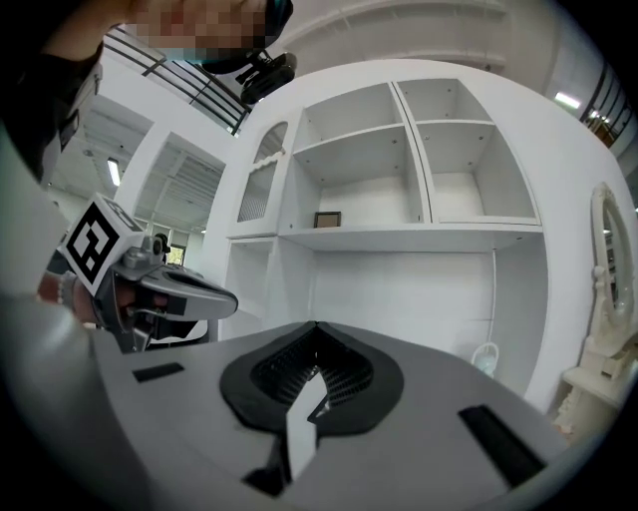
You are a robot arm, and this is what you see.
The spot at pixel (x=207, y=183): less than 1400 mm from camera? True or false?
false
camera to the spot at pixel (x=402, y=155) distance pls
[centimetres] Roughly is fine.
Somewhere near 43 cm.
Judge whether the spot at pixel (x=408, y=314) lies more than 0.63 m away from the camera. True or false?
false
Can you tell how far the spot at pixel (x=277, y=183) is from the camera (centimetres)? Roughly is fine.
Around 48 cm.
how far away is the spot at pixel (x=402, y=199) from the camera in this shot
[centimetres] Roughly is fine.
Approximately 52 cm.
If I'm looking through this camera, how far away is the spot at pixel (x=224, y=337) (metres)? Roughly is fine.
The camera is 0.52 m from the spot at pixel (x=224, y=337).
